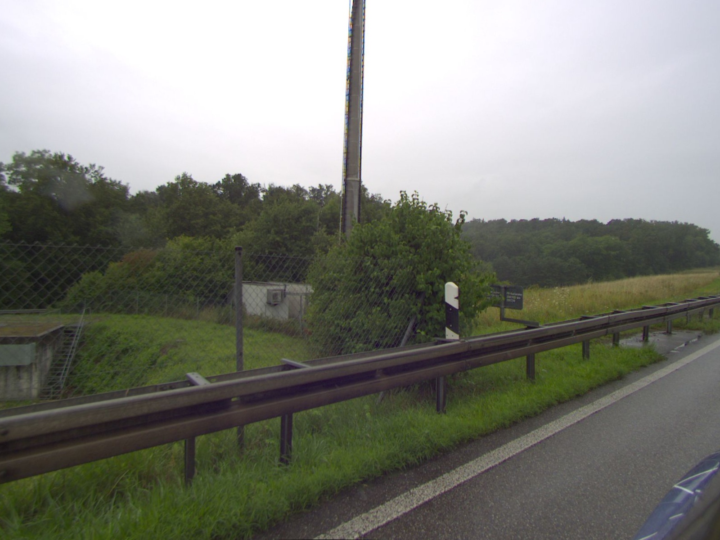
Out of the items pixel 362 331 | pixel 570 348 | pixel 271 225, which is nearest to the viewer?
pixel 362 331

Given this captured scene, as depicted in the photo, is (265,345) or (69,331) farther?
(69,331)

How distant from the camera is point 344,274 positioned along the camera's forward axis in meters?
6.58

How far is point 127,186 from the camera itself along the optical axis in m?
68.5

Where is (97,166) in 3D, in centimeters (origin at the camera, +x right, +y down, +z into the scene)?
(-3462, -1312, 5656)

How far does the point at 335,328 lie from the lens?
6978 millimetres

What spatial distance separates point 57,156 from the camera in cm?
5576

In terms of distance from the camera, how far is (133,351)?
24983mm

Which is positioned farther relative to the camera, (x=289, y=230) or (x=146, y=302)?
(x=289, y=230)

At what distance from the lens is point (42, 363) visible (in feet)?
73.1

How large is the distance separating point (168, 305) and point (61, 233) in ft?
99.6

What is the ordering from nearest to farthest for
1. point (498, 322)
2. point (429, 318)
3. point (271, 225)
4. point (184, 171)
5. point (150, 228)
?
point (429, 318)
point (498, 322)
point (271, 225)
point (150, 228)
point (184, 171)

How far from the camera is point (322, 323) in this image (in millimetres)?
7758

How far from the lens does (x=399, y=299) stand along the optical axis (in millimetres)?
5699

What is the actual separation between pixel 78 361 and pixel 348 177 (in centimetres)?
2488

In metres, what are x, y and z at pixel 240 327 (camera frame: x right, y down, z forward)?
(-7.77, 3.63, 28.69)

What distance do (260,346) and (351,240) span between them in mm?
18868

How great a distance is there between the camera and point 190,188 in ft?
218

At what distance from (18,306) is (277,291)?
120ft

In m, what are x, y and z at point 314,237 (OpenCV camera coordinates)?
(-4.27, -2.93, 41.80)

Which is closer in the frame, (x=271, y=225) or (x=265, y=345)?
(x=265, y=345)

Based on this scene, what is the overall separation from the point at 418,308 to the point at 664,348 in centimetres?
626

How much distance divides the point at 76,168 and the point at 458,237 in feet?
202
